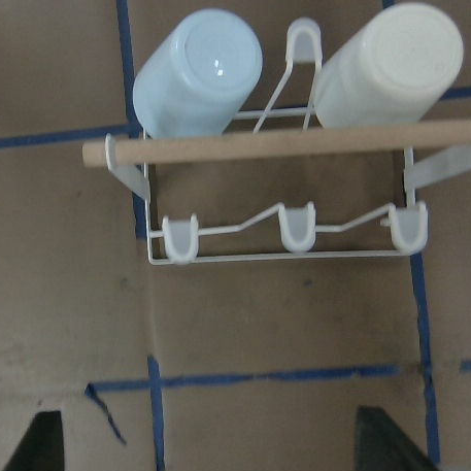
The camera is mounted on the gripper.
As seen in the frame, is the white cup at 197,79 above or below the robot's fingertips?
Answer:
Above.
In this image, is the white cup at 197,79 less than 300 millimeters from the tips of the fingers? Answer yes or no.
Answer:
Yes.
